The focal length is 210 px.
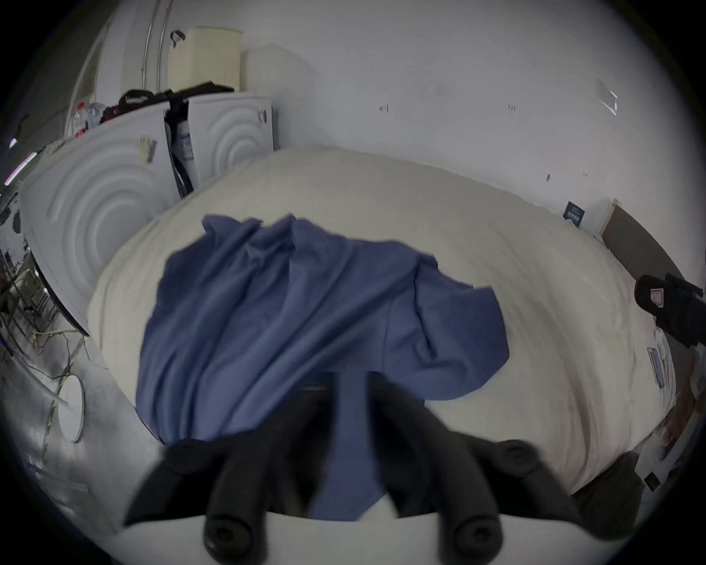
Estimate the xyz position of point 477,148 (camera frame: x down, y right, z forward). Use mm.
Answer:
(-691, 633, 801)

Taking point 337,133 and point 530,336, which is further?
point 337,133

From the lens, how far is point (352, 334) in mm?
185

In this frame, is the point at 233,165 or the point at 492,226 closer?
the point at 492,226

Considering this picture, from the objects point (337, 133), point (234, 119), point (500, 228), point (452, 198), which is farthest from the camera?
point (337, 133)

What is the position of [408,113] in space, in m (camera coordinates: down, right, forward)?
(-0.848, 0.277, 0.797)

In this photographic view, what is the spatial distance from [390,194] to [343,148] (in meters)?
0.798

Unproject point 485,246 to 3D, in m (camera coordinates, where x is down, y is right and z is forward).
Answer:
(-0.067, 0.239, 0.327)

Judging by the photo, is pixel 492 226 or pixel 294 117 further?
pixel 294 117

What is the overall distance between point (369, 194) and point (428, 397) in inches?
16.07

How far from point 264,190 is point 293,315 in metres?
0.381

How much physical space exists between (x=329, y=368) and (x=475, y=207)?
0.526m

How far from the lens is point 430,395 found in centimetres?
15.1

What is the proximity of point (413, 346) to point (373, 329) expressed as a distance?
1.60 inches

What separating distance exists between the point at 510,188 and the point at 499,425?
4.001 ft

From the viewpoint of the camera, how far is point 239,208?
0.360m

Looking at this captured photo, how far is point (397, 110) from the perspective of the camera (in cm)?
80.1

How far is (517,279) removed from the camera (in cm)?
27.2

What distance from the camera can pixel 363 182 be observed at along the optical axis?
1.621 feet

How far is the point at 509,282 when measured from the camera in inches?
10.39

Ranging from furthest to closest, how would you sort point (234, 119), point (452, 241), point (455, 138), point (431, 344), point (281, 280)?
1. point (455, 138)
2. point (234, 119)
3. point (452, 241)
4. point (281, 280)
5. point (431, 344)

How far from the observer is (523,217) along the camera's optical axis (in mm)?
501

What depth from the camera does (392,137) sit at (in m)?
0.903
